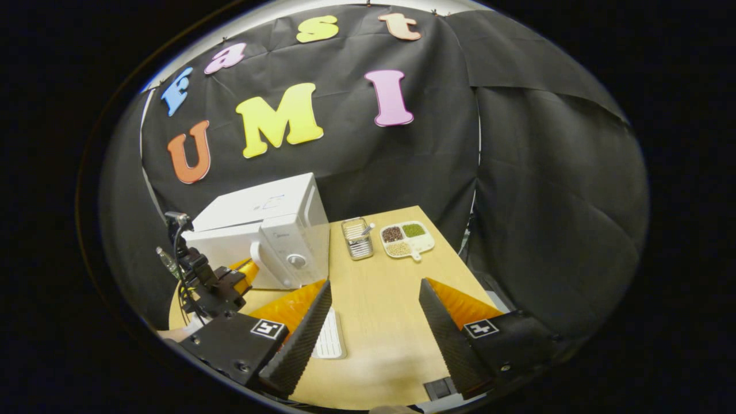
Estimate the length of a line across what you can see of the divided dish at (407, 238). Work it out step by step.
Actual size ~ 16.3 cm
Opposite edges: (383, 247), (433, 237)
Size in pixels = sqrt((433 - 383)**2 + (247 - 237)**2) = 51 px
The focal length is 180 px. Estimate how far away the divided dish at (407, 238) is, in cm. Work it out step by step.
Distance from the camera = focal length * actual size / size in pixels = 180 * 16.3 / 51 = 57.5 cm
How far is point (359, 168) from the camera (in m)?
0.75
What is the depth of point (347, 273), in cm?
49.0
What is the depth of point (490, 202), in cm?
79.4
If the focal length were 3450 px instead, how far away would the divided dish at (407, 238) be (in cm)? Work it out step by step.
Distance from the camera = focal length * actual size / size in pixels = 3450 * 16.3 / 51 = 1102.6 cm
